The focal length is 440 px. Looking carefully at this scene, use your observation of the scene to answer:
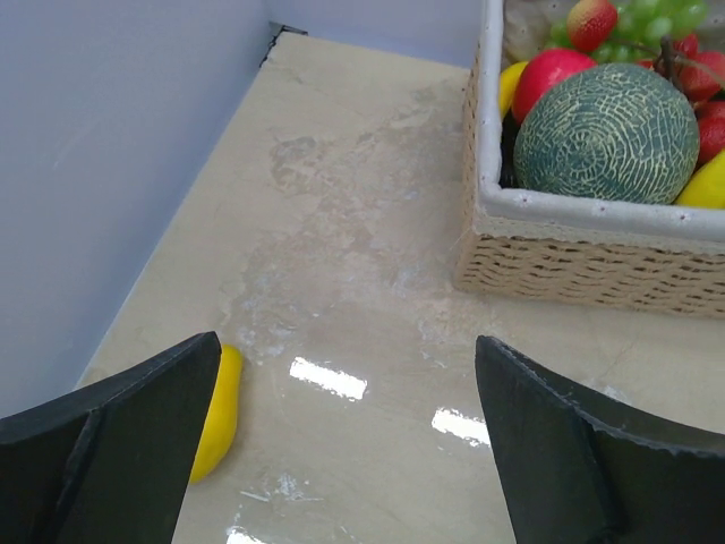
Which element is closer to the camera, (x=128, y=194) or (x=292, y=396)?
(x=292, y=396)

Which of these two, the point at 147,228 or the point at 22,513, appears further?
the point at 147,228

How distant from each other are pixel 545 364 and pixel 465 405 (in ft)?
0.283

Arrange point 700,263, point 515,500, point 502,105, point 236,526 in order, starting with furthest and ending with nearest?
point 502,105 → point 236,526 → point 700,263 → point 515,500

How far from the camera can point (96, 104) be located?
397 mm

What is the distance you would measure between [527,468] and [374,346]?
1.075 feet

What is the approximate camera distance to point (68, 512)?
7.5 centimetres

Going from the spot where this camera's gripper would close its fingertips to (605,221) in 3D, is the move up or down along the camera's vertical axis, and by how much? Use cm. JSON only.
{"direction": "up", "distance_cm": 5.9}

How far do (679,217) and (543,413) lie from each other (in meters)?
0.241

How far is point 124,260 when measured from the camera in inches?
18.44

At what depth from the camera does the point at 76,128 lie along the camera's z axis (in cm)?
38.4

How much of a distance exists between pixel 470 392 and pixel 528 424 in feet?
1.046

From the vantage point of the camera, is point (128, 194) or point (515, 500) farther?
point (128, 194)

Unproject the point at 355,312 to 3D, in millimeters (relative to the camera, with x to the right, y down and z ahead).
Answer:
(-15, 37, 442)

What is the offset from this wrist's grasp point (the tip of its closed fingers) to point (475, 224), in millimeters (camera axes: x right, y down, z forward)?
(84, -61, 171)

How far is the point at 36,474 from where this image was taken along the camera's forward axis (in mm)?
68

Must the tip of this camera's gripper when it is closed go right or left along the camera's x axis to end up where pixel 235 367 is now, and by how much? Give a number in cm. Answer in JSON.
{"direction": "left", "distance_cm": 11.3}

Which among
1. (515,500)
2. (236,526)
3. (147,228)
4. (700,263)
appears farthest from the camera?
(147,228)

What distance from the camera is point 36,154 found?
1.172ft

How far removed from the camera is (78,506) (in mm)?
77

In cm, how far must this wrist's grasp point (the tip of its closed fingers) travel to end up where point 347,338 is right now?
28.7

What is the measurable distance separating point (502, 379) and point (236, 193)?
44.6 centimetres

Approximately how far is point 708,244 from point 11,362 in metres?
0.556

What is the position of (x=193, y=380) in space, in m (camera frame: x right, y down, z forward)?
(-0.051, 0.030, 0.128)

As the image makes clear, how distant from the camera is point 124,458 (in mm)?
91

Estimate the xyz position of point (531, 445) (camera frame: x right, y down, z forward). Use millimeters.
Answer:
(37, 39, 99)

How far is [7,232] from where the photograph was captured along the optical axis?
1.154 feet
